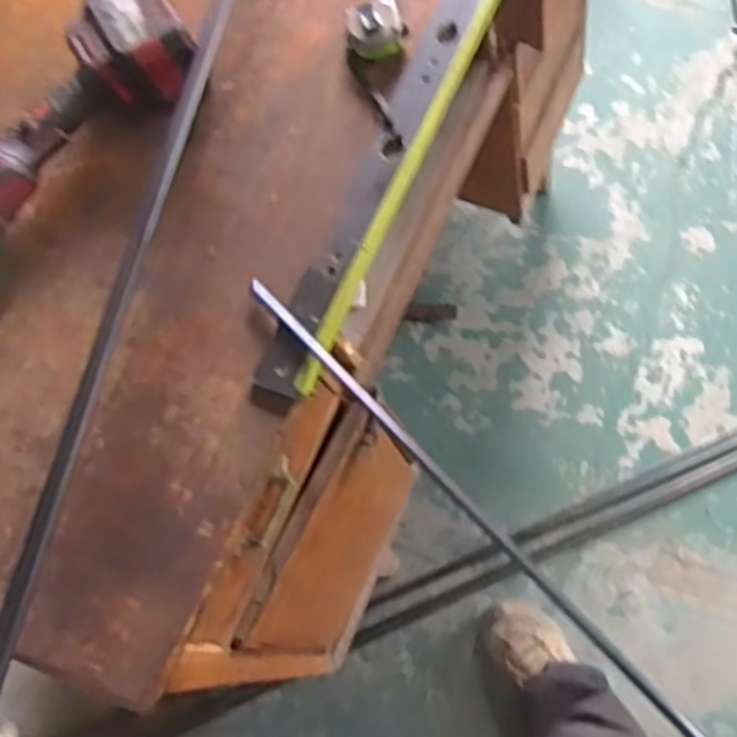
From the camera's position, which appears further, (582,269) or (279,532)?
(582,269)

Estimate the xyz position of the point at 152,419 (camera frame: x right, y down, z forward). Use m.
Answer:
(-0.184, 0.045, 0.777)

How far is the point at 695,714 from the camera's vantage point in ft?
4.066

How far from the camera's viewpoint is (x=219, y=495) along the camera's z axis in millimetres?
736

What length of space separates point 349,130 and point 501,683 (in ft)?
3.125

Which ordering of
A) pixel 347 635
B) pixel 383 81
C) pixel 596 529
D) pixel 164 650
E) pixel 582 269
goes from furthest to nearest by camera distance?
pixel 582 269 > pixel 596 529 > pixel 347 635 > pixel 383 81 > pixel 164 650

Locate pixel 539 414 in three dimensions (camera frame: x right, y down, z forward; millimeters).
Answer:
(330, 86, 1458)

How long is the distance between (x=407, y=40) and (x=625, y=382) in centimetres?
82.8

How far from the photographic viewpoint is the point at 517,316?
153.4 cm

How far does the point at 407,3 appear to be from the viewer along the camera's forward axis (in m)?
0.874

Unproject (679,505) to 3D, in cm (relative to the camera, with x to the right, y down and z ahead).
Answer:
(56.2, 24.7, 135.2)

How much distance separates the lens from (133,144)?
0.870 metres

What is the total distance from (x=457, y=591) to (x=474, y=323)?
504 mm

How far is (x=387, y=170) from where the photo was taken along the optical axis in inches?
31.57

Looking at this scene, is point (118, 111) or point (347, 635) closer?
point (118, 111)

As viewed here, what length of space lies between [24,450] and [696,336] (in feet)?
3.759

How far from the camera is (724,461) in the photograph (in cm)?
134.8

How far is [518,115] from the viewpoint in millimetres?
1206

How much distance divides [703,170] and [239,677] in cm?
130.0

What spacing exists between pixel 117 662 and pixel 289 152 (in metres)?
0.497

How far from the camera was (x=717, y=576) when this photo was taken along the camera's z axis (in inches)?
50.97

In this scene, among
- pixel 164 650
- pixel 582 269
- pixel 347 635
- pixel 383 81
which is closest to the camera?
pixel 164 650
